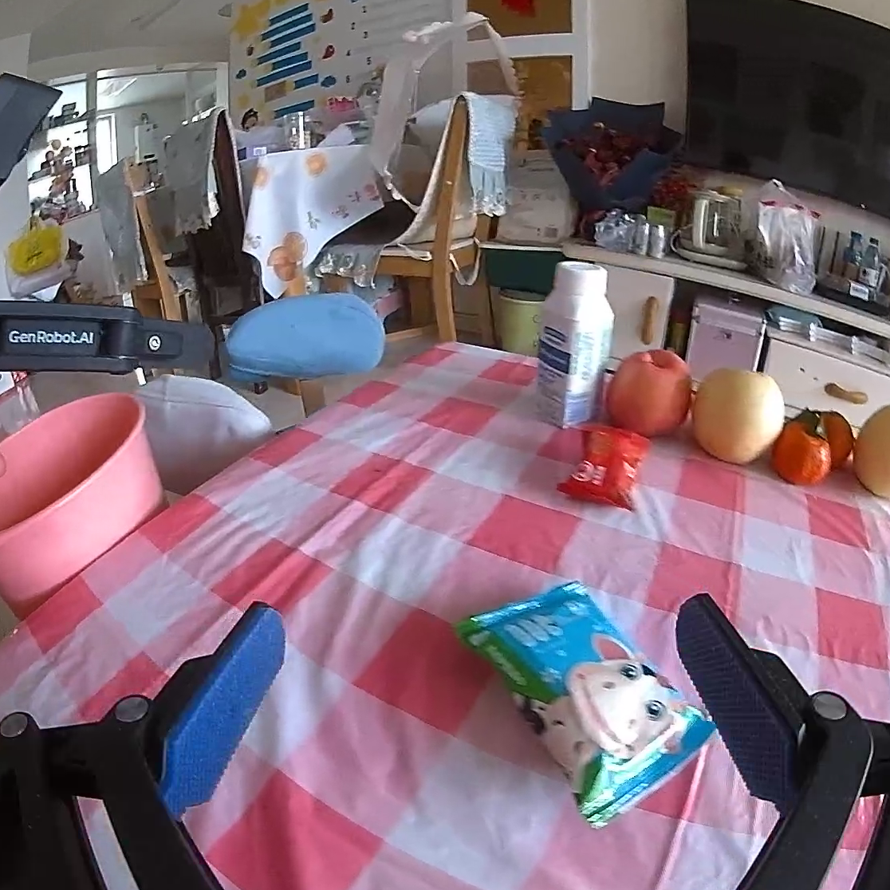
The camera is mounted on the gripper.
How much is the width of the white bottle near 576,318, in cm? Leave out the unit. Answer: 5.9
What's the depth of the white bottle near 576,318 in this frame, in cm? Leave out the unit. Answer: 35.9
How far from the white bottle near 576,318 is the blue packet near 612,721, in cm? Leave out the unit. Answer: 28.7
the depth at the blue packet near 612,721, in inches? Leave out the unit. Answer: 6.6
